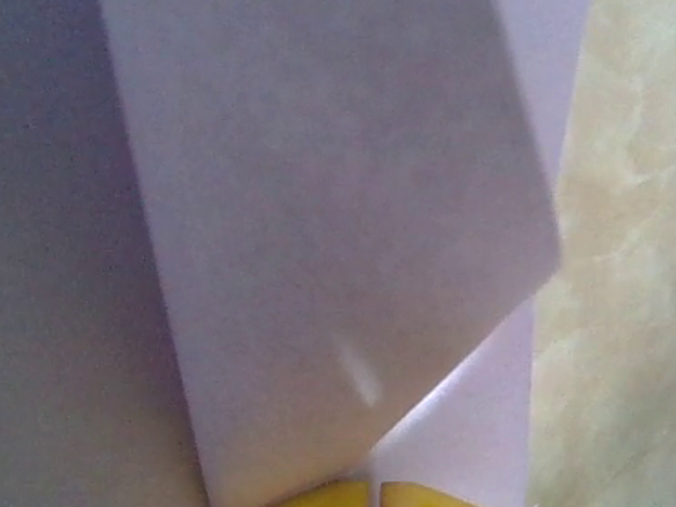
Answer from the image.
The spot at [423, 372] has a depth from the camera of 4 in.
Between the spot at [591, 0] and the spot at [675, 37], the one that comes first in depth is the spot at [591, 0].
Looking through the camera, the spot at [321, 290] is about 3 in away.
Relative to the camera, the spot at [305, 150] sits at a depth of 3 in.
In camera coordinates, the spot at [418, 232] has a depth of 3 in.
The spot at [321, 290] lies at a distance from the spot at [675, 37] of about 3 in.
